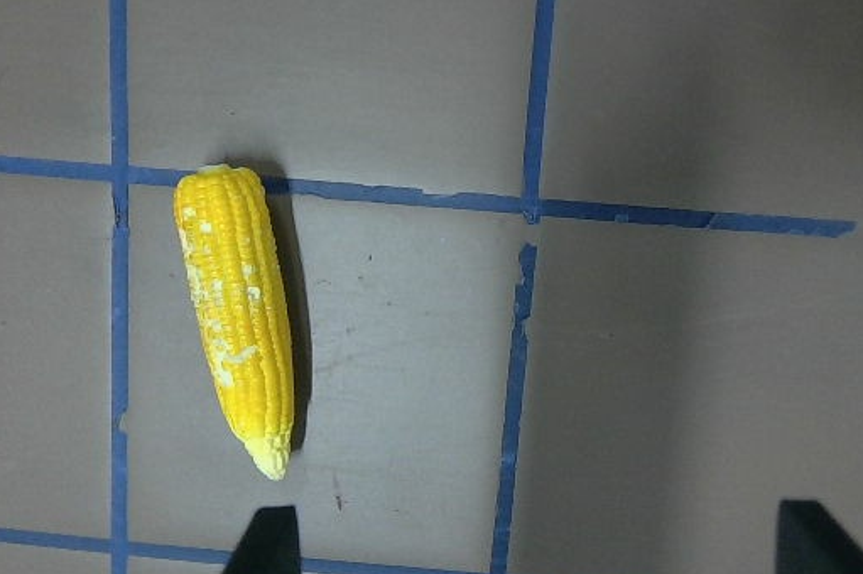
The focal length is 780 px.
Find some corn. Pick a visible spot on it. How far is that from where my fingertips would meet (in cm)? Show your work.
Where the fingertips would meet: pixel (531, 521), depth: about 16.0 cm
Corn: pixel (220, 205), depth: about 40.4 cm
Ahead = object depth - fingertip depth = 40.4 - 16.0 = 24.4 cm
Right of the fingertips: about -14.2 cm
Down from the fingertips: about -7.6 cm
Distance = sqrt(ahead^2 + right^2 + down^2) = sqrt(24.4^2 + (-14.2)^2 + (-7.6)^2) = 29.2 cm
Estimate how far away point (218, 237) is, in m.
0.405
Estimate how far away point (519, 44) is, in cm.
42.9
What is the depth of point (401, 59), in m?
0.432
